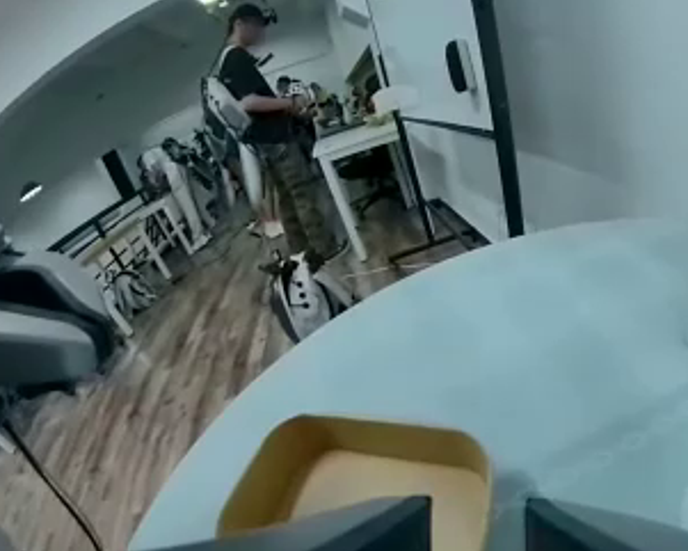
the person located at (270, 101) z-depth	83.8 in
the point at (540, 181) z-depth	41.0 in
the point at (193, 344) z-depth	95.9 in
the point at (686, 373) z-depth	6.3 in
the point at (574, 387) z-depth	8.0 in
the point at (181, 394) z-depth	77.2 in
